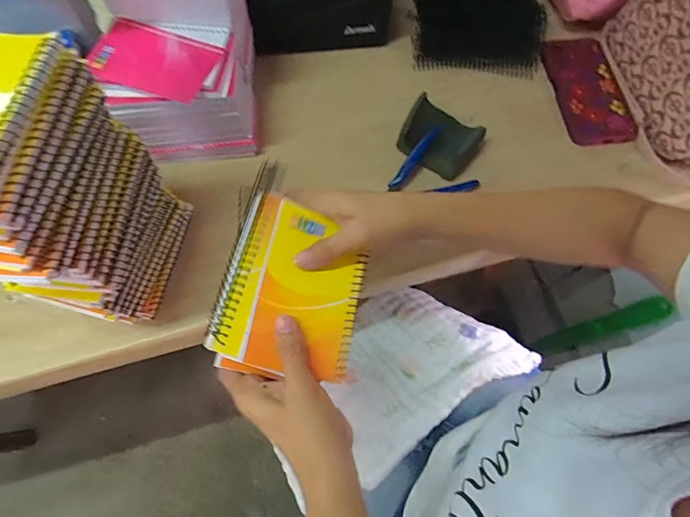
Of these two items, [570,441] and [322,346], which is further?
[322,346]

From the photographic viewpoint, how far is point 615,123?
0.528 m

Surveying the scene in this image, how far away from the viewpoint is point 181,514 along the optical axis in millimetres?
1190

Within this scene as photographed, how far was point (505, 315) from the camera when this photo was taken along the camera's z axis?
1382 mm

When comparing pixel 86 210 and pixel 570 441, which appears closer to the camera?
pixel 570 441

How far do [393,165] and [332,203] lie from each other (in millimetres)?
221

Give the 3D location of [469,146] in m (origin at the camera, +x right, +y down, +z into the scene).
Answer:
(0.148, -0.134, 0.491)

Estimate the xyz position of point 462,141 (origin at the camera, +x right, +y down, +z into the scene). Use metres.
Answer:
(0.140, -0.139, 0.493)

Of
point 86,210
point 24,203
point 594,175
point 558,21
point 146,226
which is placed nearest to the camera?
point 24,203

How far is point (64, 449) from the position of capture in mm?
1249

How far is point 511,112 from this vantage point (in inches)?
21.17

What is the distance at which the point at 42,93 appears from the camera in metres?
0.252

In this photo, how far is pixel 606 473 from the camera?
0.217 meters

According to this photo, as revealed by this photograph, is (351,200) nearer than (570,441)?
No

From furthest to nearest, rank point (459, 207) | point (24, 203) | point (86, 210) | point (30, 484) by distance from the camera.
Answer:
point (30, 484) > point (459, 207) > point (86, 210) > point (24, 203)

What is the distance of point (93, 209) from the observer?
1.004ft

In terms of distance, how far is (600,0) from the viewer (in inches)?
22.03

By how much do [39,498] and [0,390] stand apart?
1048 mm

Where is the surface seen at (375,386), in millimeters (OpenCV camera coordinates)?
(44, 186, 596)

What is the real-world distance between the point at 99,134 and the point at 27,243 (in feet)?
0.324

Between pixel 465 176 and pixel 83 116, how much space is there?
0.389 metres

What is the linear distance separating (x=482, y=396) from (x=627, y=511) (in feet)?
1.166

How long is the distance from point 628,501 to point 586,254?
22.6 cm
